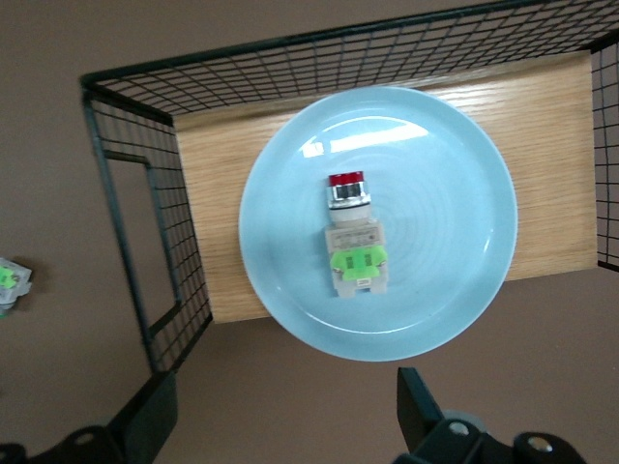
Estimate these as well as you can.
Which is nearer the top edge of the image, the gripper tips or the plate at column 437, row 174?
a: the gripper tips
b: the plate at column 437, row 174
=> b
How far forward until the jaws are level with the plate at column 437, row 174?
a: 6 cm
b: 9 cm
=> b
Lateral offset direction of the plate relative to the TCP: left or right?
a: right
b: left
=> a
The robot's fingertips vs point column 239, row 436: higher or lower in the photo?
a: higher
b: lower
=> a
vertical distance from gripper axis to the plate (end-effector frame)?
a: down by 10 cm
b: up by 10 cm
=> b
